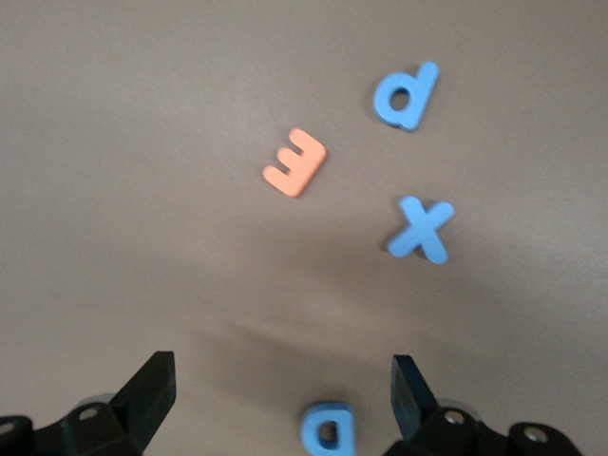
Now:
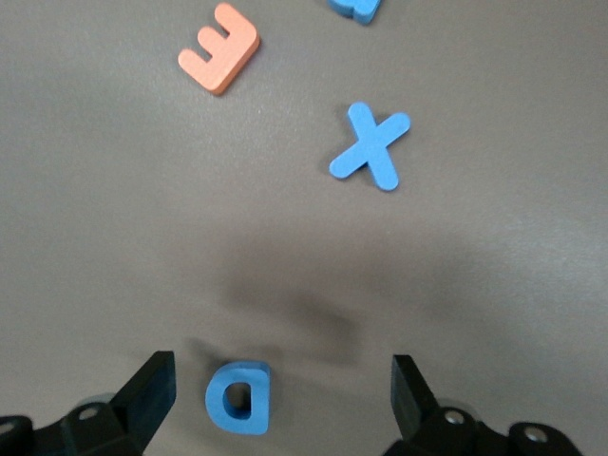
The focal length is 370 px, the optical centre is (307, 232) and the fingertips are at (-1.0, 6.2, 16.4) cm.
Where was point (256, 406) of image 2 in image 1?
[343, 439]
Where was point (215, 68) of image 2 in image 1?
[293, 179]
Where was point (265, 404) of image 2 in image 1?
[351, 438]
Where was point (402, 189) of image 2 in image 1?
[450, 263]
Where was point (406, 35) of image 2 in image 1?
[444, 139]
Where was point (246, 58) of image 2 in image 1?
[317, 167]
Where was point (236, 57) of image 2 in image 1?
[309, 168]
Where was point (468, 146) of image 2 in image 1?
[505, 225]
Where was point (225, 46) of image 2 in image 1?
[300, 161]
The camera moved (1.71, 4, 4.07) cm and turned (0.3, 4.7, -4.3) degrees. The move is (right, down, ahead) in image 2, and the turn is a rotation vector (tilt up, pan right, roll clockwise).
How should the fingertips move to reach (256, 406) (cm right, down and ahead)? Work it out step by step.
Match in image 1: (343, 439)
Lens distortion: small
Without the rotation = (343, 439) rotated by (-0.3, -4.7, 4.3) degrees = (297, 442)
Parallax in x = 297 − 256 = 41 px
Pixels from centre = 297 − 307 = -10 px
Depth = (focal length × move right − pixels from centre × move ahead) / parallax = (370 × 1.71 − (-10) × 4.07) / 41 = (632.7 − (-40.7)) / 41 = 673.4 / 41 = 16.4 cm
Right of the camera = (x − centre x) × depth / focal length = (256 − 307) × 16.4 / 370 = -2.3 cm
Down from the camera = (y − centre y) × depth / focal length = (406 − 232) × 16.4 / 370 = 7.7 cm
From the fingertips = (right, down, depth) − fingertips = (-2.3, 7.7, 16.4) − (-1.0, 6.2, 16.4) = (-1.3, 1.5, 0.0) cm
Between the fingers? maybe
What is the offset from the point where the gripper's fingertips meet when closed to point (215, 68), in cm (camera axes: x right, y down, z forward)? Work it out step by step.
Match in image 1: (293, 179)
Lens distortion: small
Without the rotation = (293, 179) rotated by (-0.3, -4.7, 4.3) degrees = (266, 179)
Parallax in y = 179 − 68 = 111 px
Pixels from centre = 179 − 232 = -53 px
Depth = (focal length × move down − pixels from centre × move ahead) / parallax = (370 × 4 − (-53) × 4.07) / 111 = (1480 − (-215.71)) / 111 = 1695.71 / 111 = 15.3 cm
Right of the camera = (x − centre x) × depth / focal length = (215 − 307) × 15.3 / 370 = -3.8 cm
Down from the camera = (y − centre y) × depth / focal length = (68 − 232) × 15.3 / 370 = -6.8 cm
From the fingertips = (right, down, depth) − fingertips = (-3.8, -6.8, 15.3) − (-1.0, 6.2, 16.4) = (-2.8, -13.0, -1.1) cm
Between the fingers? no
